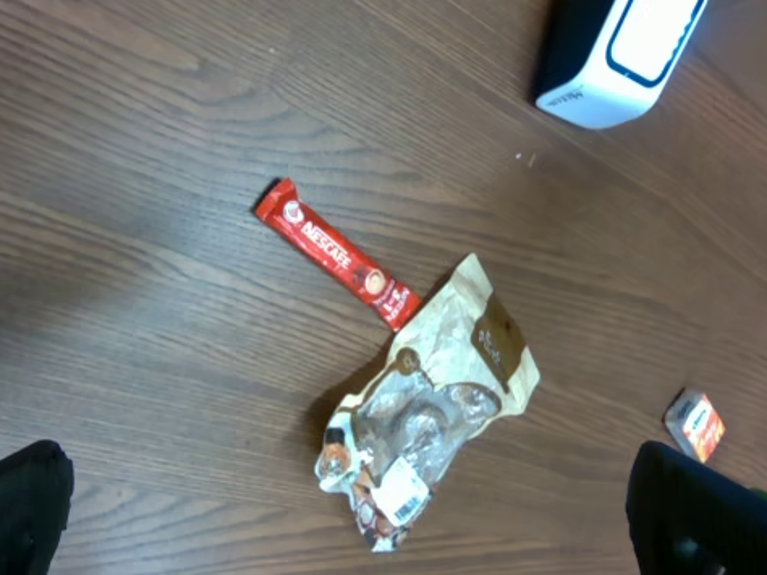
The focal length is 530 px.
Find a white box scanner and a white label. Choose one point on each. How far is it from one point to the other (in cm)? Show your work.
White box scanner: pixel (622, 31), depth ~ 39.6 cm
White label: pixel (402, 493), depth ~ 41.7 cm
Gap across the image ~ 39.5 cm
Depth gap = 41.7 - 39.6 = 2.1 cm
Straight-line distance = sqrt(gap across the image**2 + depth gap**2) = sqrt(39.5**2 + 2.1**2) = 39.6 cm
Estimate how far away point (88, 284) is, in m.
0.325
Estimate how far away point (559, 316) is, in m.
0.510
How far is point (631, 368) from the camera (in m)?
0.570
